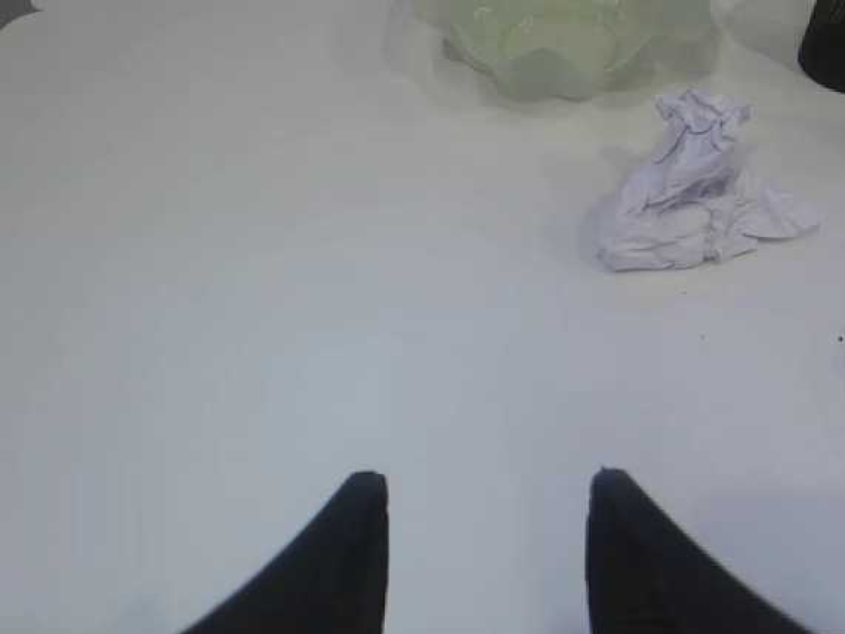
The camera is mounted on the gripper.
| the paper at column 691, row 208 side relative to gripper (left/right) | Right |
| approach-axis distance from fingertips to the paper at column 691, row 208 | 12.7 inches |
